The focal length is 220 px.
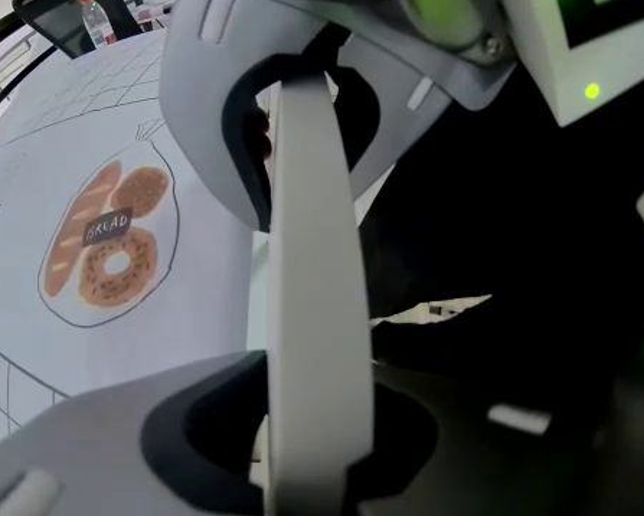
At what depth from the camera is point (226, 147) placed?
0.212 ft

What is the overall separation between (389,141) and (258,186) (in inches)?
2.18

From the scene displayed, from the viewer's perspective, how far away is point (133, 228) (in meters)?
0.116

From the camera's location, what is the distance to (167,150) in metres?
0.142

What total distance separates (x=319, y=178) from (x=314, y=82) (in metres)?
0.054

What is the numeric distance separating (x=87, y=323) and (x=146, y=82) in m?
0.302

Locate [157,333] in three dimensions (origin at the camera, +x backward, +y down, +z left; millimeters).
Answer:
(-100, 46, 92)

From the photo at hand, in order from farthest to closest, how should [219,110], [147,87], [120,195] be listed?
1. [147,87]
2. [120,195]
3. [219,110]

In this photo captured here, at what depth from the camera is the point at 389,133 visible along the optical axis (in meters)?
0.075

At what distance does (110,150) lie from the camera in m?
0.133

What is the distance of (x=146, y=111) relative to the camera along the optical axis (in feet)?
0.511

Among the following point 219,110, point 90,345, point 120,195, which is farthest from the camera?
point 120,195

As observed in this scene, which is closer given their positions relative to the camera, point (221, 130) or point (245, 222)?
point (221, 130)

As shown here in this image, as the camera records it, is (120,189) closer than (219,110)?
No

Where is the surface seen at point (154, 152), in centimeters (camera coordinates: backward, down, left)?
(-14.0, -9.2, 14.1)

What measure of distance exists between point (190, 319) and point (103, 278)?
73 millimetres

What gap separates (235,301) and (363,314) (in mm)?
84

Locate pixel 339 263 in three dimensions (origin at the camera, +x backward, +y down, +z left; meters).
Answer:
(-0.063, 0.001, -0.005)

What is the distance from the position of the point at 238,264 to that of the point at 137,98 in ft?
0.850

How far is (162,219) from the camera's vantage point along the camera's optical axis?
0.122 metres

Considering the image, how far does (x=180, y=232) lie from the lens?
0.122 m

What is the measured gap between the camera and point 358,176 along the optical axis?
94mm

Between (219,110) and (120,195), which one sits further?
(120,195)
